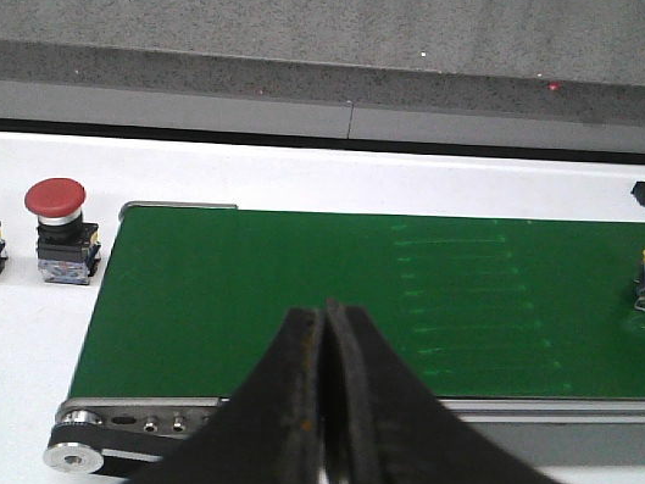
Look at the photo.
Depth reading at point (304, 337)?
I'd say 105 mm.
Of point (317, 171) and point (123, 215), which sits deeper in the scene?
That would be point (317, 171).
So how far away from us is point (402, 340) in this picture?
About 351 mm from the camera.
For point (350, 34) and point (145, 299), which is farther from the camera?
Point (350, 34).
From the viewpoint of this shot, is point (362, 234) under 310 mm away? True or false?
false
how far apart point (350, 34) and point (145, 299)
359 mm
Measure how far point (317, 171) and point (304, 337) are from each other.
479 mm or so.
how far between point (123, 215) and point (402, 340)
Around 205 mm.
